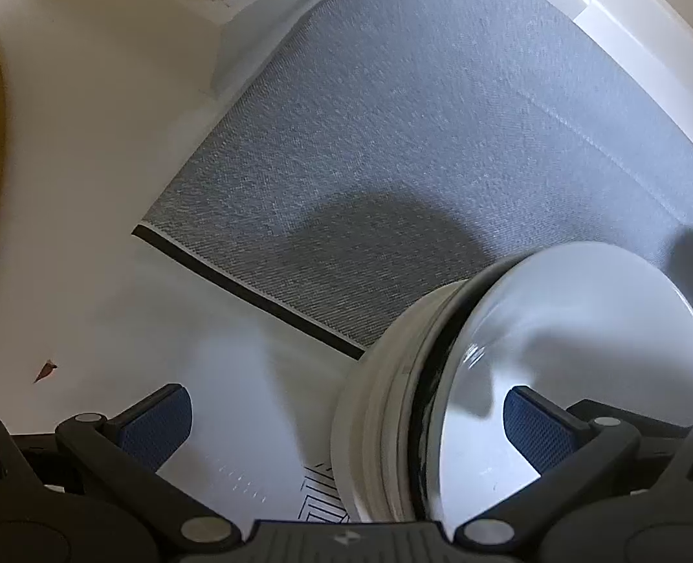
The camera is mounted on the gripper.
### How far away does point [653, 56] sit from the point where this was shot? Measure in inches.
14.9 inches

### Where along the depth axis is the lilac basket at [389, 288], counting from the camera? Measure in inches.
not in the image

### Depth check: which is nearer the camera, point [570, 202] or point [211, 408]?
point [211, 408]

